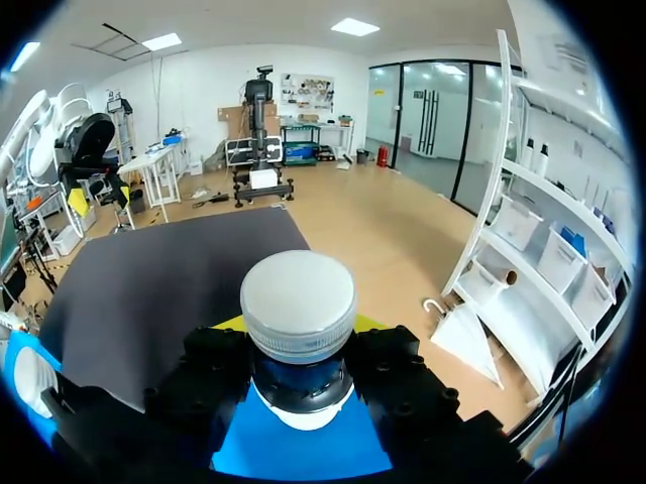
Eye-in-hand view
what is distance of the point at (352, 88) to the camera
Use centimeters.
Roughly 376.7 centimeters.
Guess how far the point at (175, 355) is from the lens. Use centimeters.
It's roughly 21.6 centimeters from the lens.
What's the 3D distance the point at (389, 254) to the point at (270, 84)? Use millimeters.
Roughly 2121 millimeters in a straight line.
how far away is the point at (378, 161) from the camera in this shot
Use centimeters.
Its depth is about 402.4 centimeters.
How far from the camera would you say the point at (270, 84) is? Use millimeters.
Roughly 1860 millimeters from the viewpoint.
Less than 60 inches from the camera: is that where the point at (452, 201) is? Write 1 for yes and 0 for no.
0
